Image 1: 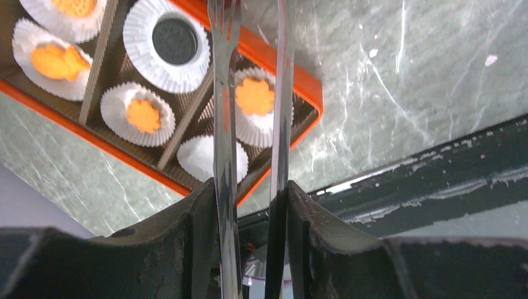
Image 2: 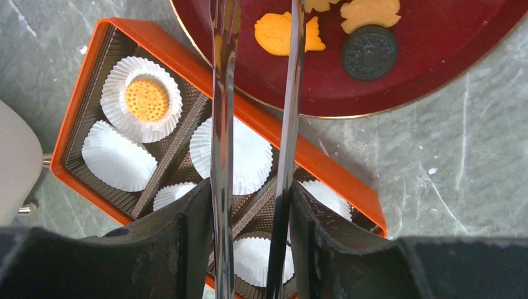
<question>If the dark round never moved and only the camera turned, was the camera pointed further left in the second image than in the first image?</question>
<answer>yes</answer>
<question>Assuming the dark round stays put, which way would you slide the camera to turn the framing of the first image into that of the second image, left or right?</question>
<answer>left</answer>
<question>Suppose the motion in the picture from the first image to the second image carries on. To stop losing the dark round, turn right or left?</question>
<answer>right</answer>
